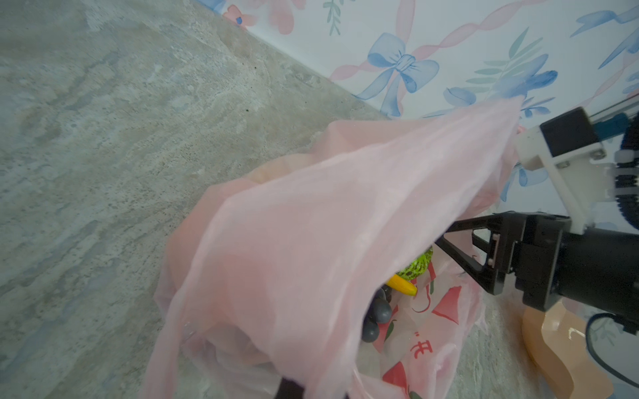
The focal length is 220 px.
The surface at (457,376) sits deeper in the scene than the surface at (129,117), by 11 centimeters.
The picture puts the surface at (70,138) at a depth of 16 centimeters.
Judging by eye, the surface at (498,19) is 34 centimeters from the camera.
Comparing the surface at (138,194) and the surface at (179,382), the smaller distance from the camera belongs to the surface at (179,382).
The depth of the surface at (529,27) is 36 centimeters.
